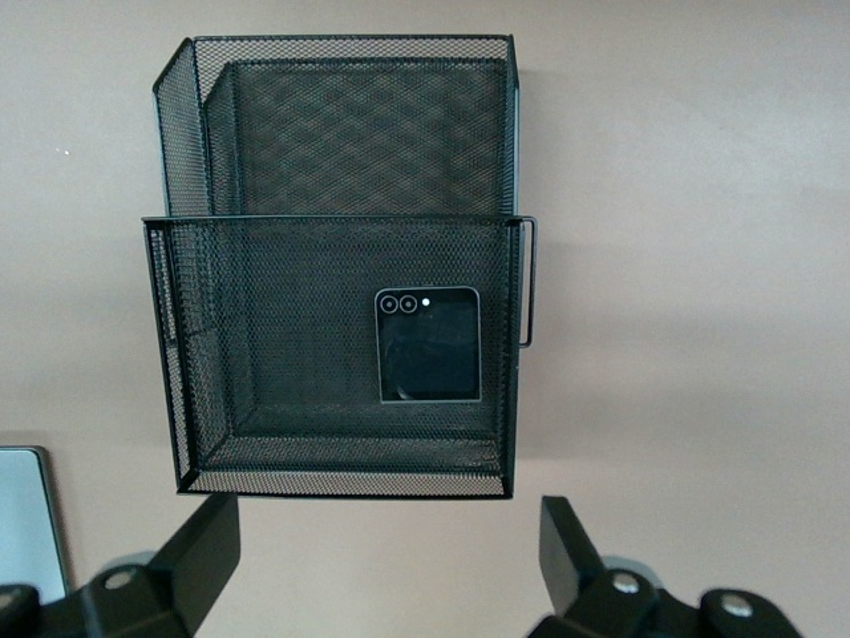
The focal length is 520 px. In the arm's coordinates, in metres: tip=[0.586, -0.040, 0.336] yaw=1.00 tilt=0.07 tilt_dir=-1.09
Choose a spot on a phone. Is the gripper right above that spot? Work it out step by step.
Phone: at (426, 326)
Going straight down, the gripper lands at: (420, 355)
Gap right in the picture: about 0.005 m
Gap up in the picture: about 0.021 m
Picture right, in the arm's axes = (cos(yaw), sin(yaw)) = (cos(1.00), sin(1.00)) = (0.540, 0.841)
Picture up, in the arm's axes = (-sin(yaw), cos(yaw)) = (-0.841, 0.540)
Move = gap right * picture right + gap up * picture up = 0.005 * (0.540, 0.841) + 0.021 * (-0.841, 0.540) = (-0.015, 0.016) m
Goal = tip + move = (0.586, -0.040) + (-0.015, 0.016) = (0.571, -0.024) m
Length of the move = sqrt((-0.015)^2 + 0.016^2) = 0.022 m
Lined up (within 0.02 m)? 0.022 >= 0.02, so no
